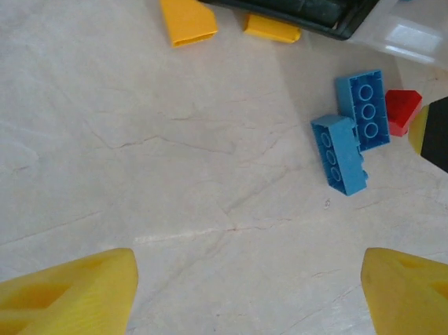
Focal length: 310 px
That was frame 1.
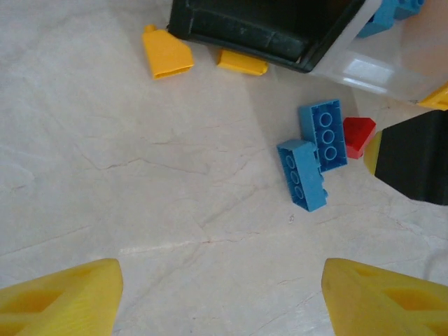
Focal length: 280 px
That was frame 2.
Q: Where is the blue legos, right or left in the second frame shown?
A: right
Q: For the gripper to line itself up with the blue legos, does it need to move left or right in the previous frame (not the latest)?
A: right
